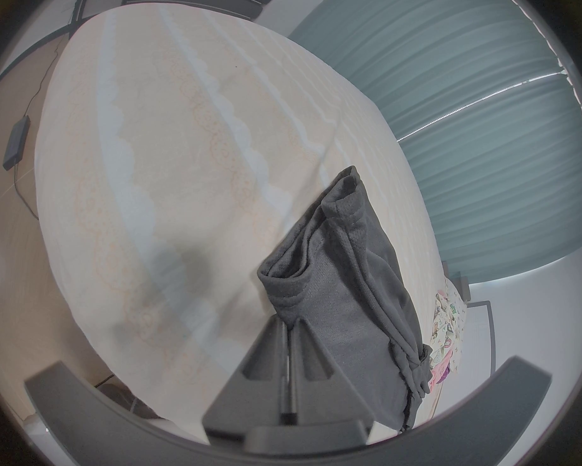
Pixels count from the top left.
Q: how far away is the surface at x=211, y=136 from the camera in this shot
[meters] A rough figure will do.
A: 0.09
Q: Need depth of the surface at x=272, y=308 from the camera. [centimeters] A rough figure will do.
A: 9
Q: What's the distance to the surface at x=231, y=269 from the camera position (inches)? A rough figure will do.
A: 3
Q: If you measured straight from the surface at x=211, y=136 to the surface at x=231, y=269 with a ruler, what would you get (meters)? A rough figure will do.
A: 0.08
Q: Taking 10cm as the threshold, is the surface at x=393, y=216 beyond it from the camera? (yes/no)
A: Yes.
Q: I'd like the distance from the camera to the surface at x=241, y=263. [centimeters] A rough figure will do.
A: 8
